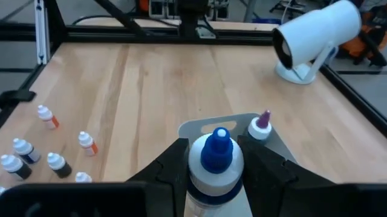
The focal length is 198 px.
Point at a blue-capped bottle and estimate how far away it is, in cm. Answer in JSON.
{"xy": [216, 158], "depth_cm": 8.4}
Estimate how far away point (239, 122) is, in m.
0.30
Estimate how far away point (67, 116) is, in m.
0.36
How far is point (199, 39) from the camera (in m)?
0.59
